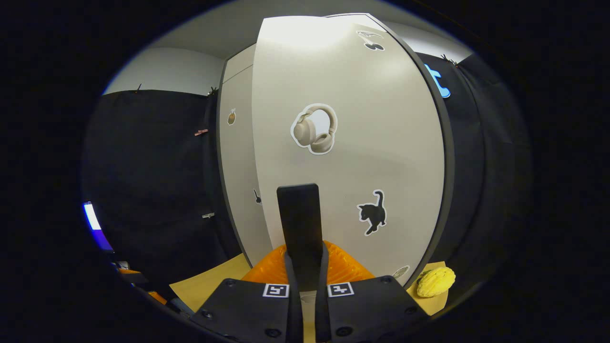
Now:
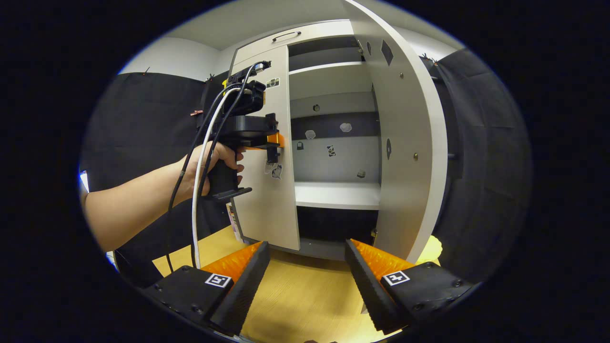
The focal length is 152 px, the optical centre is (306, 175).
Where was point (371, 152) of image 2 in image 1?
hidden
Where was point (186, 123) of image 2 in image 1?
[191, 144]
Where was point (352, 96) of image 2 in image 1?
hidden
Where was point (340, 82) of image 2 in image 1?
hidden
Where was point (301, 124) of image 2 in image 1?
hidden
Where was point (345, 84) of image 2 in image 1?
hidden
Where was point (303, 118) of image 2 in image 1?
hidden
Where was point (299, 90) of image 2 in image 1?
hidden
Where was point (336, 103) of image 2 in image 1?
hidden
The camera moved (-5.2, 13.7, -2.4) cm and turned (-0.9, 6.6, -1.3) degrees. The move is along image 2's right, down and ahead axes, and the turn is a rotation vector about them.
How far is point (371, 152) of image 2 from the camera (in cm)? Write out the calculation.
Same point in image 1: hidden, so can't triangulate
Estimated depth ~ 55.5 cm
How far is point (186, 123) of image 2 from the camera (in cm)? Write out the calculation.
Same point in image 1: (191, 144)
Lens distortion: too large to triangulate
Estimated depth ~ 80.9 cm
